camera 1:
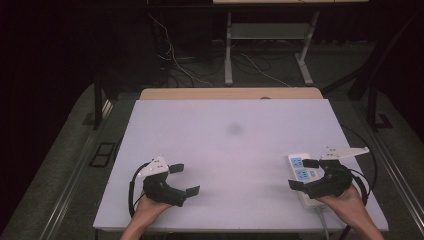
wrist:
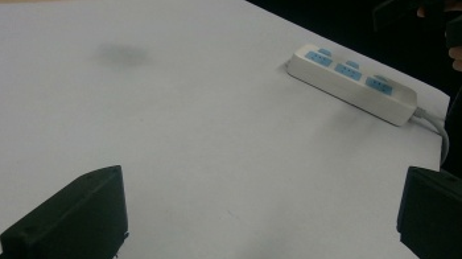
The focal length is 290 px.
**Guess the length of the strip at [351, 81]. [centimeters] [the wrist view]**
I'd put the strip at [351, 81] at 16.2 cm.

